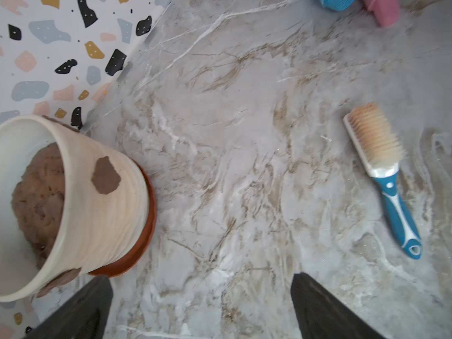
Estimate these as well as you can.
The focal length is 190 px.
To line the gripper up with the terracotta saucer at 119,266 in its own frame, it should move 15 centimeters to the left and 20 centimeters down.
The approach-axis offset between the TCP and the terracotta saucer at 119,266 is 17 centimeters.
